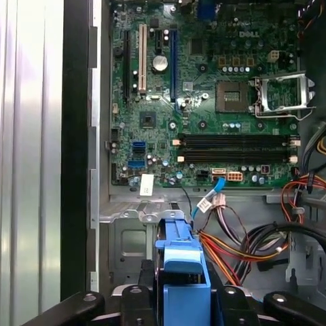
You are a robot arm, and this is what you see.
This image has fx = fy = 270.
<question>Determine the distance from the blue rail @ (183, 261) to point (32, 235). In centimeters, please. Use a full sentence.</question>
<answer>Point (32, 235) lies at a distance from the blue rail @ (183, 261) of about 31.4 centimetres.</answer>
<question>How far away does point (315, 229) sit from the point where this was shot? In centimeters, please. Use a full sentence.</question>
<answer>The estimated depth of point (315, 229) from the camera is 27.6 centimetres.</answer>
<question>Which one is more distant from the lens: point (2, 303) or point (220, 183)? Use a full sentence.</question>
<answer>Between point (220, 183) and point (2, 303), the one that lies farther from the camera is point (2, 303).</answer>
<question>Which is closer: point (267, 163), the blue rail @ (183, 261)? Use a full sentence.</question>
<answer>Between point (267, 163) and the blue rail @ (183, 261), the one closer to the camera is the blue rail @ (183, 261).</answer>
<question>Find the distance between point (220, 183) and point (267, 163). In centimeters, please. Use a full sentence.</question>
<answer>Measured point to point, point (220, 183) and point (267, 163) are 8.5 centimetres apart.</answer>
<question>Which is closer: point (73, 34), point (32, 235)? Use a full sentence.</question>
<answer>Of point (73, 34) and point (32, 235), the lower depth value goes to point (73, 34).</answer>
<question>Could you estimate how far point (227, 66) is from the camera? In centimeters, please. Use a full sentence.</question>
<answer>The depth of point (227, 66) is 35.0 centimetres.</answer>
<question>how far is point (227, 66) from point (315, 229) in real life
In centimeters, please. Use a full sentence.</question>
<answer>From point (315, 229) to point (227, 66) it is 22.1 centimetres.</answer>
